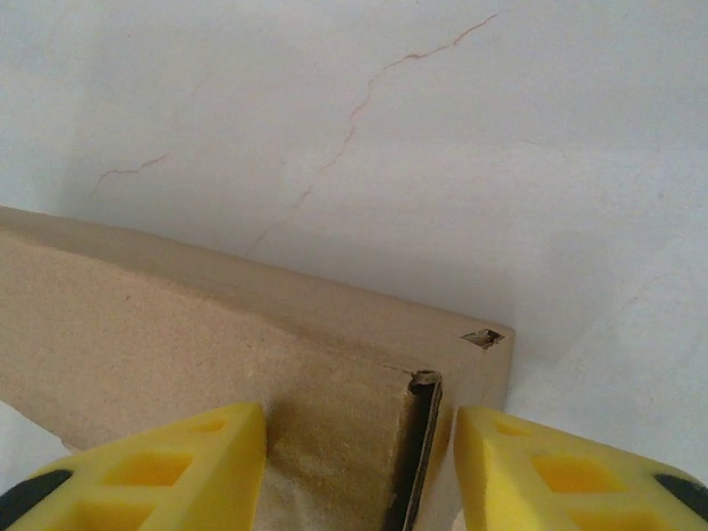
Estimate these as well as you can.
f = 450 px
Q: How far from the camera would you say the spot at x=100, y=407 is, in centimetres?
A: 12 centimetres
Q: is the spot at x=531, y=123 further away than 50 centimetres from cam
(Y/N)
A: N
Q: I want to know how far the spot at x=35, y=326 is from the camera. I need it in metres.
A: 0.14 metres
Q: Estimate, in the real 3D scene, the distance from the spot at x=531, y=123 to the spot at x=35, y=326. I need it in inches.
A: 9 inches
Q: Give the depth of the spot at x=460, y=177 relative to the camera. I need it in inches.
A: 9 inches
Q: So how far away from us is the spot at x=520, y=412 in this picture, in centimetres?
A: 22 centimetres
